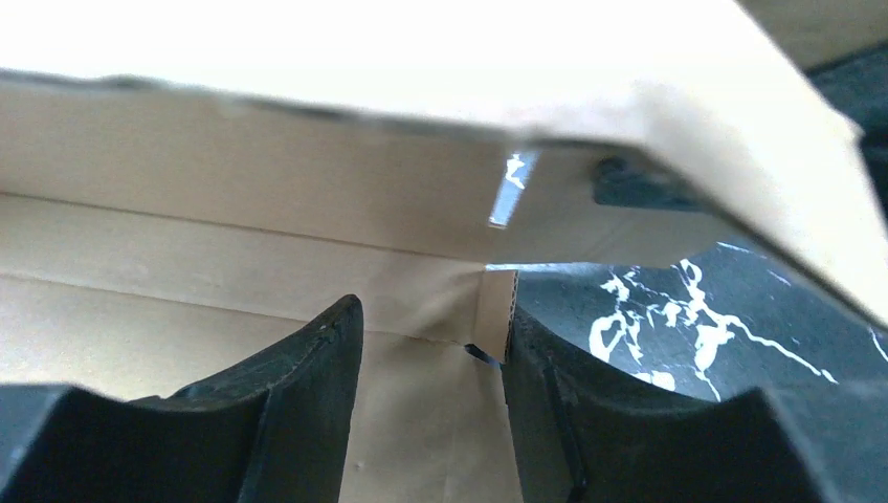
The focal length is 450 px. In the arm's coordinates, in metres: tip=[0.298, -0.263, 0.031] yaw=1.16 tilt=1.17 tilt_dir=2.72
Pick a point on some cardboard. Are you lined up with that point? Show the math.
Cardboard: at (334, 215)
Spot straight below the gripper: (427, 315)
Gap right in the image ≈ -0.029 m
Gap up in the image ≈ 0.026 m
Image right, in the arm's axes = (cos(yaw), sin(yaw)) = (cos(1.16), sin(1.16)) = (0.399, 0.917)
Image up, in the arm's axes = (-sin(yaw), cos(yaw)) = (-0.917, 0.399)
Move = gap right * image right + gap up * image up = -0.029 * (0.399, 0.917) + 0.026 * (-0.917, 0.399) = (-0.035, -0.016) m
Target = tip + move = (0.298, -0.263) + (-0.035, -0.016) = (0.263, -0.279) m
Distance to move = sqrt((-0.035)^2 + (-0.016)^2) = 0.038 m
Lined up (within 0.02 m)? 0.038 >= 0.02, so no
